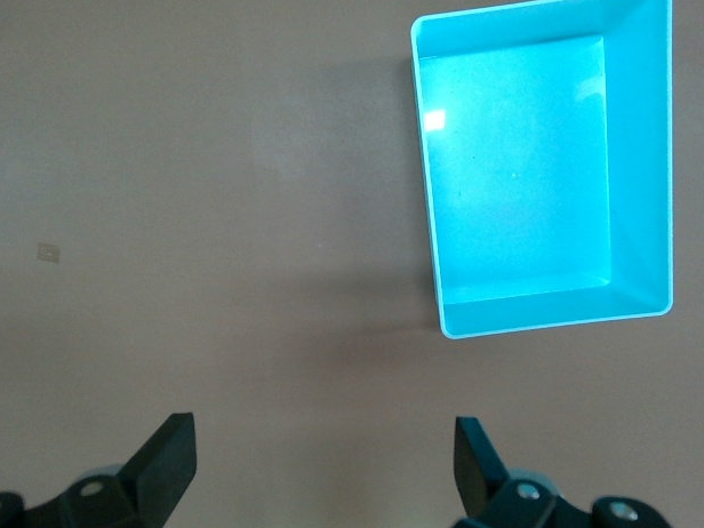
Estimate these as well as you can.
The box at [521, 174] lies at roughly 52.6 cm from the camera.
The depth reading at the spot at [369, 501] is 60.2 cm.
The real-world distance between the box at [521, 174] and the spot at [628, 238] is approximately 14.1 cm.
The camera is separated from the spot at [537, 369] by 56.3 cm.
